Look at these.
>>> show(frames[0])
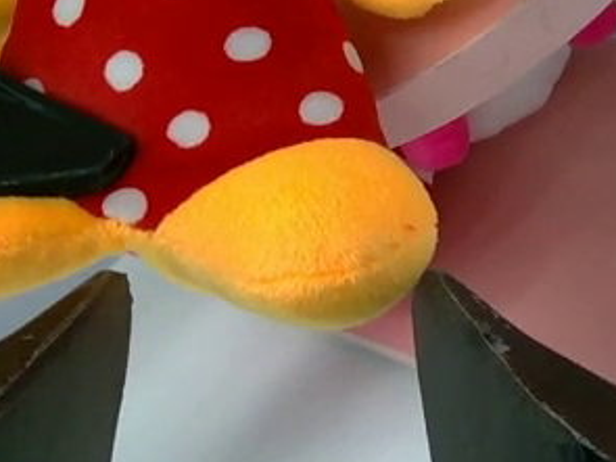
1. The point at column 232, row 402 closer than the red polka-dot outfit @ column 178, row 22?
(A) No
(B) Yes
A
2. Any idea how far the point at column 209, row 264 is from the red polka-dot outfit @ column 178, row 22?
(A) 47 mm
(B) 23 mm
A
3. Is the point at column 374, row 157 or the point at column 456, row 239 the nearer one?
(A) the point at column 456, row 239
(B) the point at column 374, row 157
B
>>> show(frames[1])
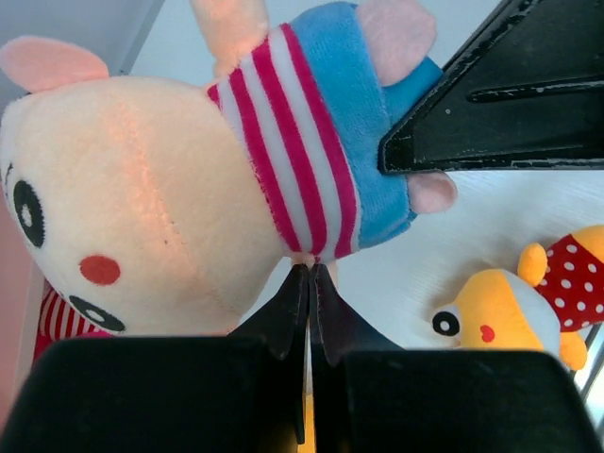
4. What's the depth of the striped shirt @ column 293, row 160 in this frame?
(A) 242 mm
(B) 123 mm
B
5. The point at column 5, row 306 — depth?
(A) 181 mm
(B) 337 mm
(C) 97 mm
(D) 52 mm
B
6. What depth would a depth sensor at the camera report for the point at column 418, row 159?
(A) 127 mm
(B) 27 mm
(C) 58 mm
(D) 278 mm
A
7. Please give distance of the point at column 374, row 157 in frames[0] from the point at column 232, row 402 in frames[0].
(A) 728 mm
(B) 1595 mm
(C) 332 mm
C
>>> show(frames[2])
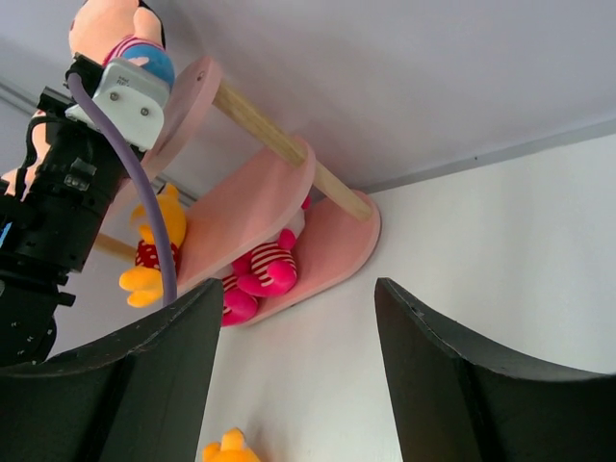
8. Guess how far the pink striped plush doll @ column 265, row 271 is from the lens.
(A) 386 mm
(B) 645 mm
B
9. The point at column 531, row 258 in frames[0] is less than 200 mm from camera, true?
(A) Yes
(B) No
B
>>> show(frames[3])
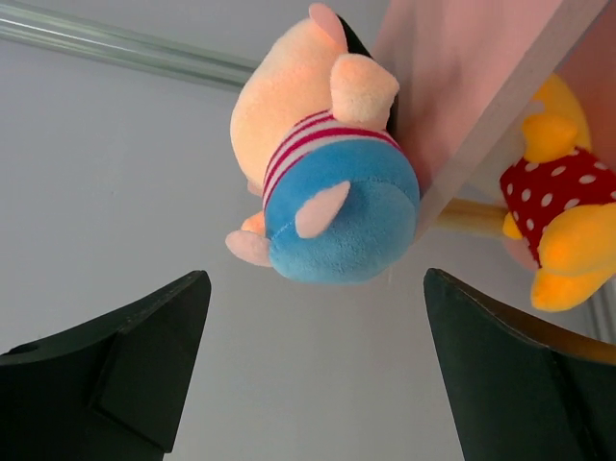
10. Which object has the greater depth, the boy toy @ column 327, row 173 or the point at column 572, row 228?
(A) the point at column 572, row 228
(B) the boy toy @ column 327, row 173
A
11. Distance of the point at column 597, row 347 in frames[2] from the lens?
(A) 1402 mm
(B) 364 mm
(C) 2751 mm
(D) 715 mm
B
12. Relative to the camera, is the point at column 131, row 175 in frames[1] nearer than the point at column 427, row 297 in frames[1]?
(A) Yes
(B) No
A
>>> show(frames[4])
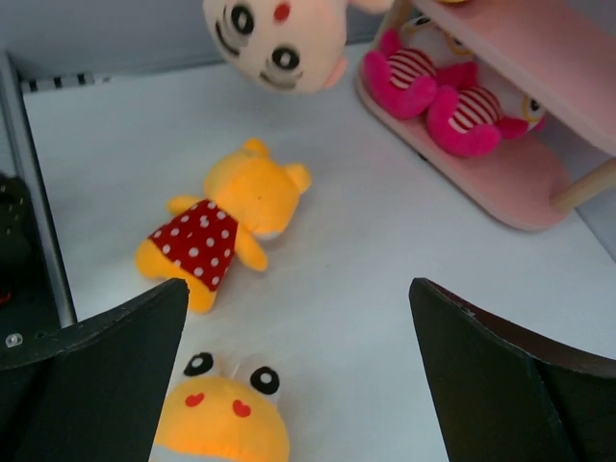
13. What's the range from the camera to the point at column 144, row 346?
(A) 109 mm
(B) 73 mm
A
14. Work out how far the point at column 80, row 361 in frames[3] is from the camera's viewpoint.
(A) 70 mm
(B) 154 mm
A
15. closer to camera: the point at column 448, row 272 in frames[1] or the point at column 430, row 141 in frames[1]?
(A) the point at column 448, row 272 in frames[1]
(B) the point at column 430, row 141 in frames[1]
B
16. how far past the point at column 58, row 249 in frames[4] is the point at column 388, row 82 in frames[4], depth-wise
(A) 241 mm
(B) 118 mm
B
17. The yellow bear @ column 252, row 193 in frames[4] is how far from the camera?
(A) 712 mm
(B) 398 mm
B
